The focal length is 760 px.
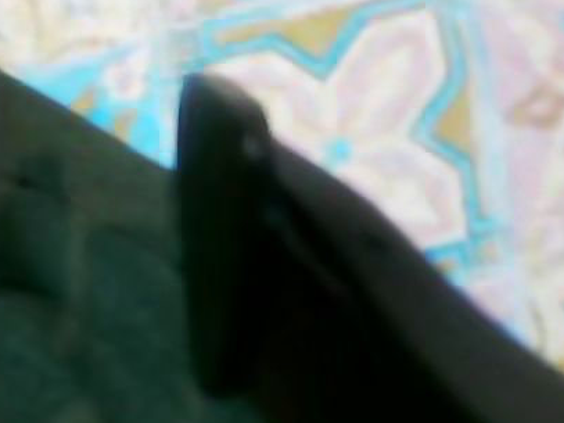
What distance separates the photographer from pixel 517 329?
0.239m

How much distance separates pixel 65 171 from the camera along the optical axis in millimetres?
182

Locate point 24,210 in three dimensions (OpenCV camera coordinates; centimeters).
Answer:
(-6.2, 0.0, 17.5)

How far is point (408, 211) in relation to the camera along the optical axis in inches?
8.92

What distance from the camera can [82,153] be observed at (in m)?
0.187

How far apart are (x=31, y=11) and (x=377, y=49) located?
95 millimetres

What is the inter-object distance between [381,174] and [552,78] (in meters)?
0.052

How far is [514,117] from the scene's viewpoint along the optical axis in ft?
0.757

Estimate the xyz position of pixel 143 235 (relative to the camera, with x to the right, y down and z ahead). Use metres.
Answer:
(-0.034, 0.006, 0.185)

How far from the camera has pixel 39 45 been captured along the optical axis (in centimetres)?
19.5

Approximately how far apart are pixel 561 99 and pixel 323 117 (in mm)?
65

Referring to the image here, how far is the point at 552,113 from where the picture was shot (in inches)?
9.18

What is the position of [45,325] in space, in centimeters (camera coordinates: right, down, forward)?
(-5.7, 2.8, 18.0)

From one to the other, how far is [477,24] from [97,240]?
0.391ft

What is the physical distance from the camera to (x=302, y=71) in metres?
0.214

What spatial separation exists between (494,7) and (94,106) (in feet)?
0.364

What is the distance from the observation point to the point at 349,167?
0.221m

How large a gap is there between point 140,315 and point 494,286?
103mm

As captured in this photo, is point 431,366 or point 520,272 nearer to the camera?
point 431,366
